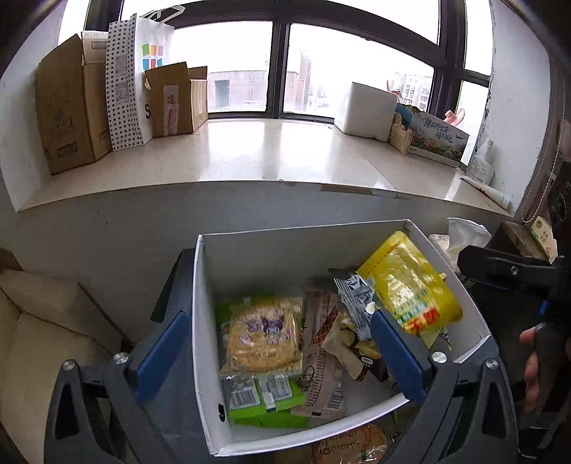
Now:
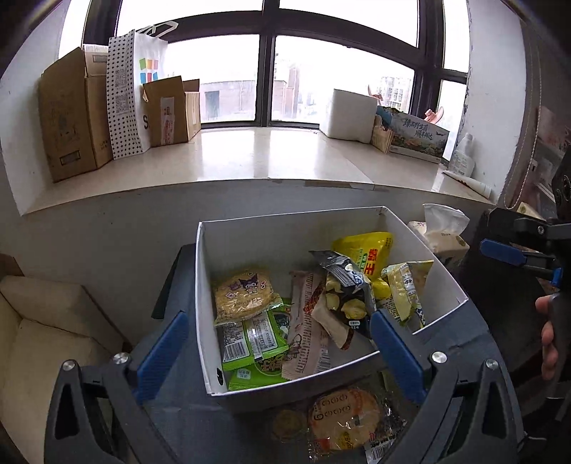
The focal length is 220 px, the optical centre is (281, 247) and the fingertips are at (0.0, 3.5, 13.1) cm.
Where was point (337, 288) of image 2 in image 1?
[353, 327]
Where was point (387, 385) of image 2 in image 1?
[397, 417]
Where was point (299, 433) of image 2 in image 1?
out of view
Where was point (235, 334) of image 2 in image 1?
[243, 379]
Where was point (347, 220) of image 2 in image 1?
[369, 234]
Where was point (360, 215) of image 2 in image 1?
[384, 229]
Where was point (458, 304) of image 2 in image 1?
[481, 340]
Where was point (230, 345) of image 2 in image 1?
[238, 392]
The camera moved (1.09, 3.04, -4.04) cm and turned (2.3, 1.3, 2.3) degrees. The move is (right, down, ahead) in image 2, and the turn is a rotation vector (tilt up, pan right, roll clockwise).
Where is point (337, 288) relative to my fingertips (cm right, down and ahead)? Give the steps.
Same point in image 1: (353, 327)
Lens distortion: too large to triangulate
Depth ~ 22.4 cm
Right of the camera ~ 5.9 cm
Down from the camera ~ 4.3 cm
From the fingertips = (right, down, depth) - fingertips = (5.9, 4.3, 22.4) - (0.0, 3.5, 13.1) = (5.9, 0.8, 9.3) cm
Would the fingertips close on that exact spot? no
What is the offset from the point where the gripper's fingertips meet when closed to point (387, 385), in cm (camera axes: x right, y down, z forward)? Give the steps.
Same point in image 1: (397, 417)
Lens distortion: too large to triangulate
Depth ~ 21.1 cm
Right of the camera ~ 13.2 cm
Down from the camera ~ 17.3 cm
From the fingertips = (right, down, depth) - fingertips = (13.2, 17.3, 21.1) - (0.0, 3.5, 13.1) = (13.2, 13.8, 8.0) cm
Would the fingertips close on that exact spot? no
